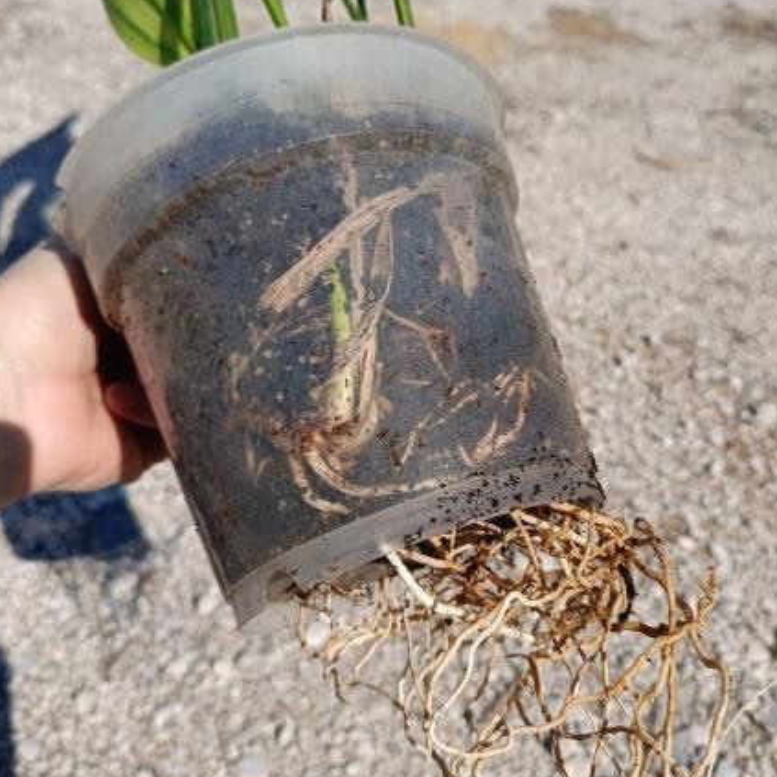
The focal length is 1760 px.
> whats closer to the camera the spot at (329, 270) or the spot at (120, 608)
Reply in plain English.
The spot at (329, 270) is nearer the lens.
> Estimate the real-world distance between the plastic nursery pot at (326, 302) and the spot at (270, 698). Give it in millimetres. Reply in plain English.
Best guess: 315 mm.
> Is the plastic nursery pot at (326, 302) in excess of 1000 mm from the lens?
no
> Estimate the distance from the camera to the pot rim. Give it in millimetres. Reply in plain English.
639 mm, roughly.
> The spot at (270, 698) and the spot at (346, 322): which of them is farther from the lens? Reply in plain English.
The spot at (270, 698) is further.
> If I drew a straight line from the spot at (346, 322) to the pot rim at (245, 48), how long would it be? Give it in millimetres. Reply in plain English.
Looks like 109 mm.
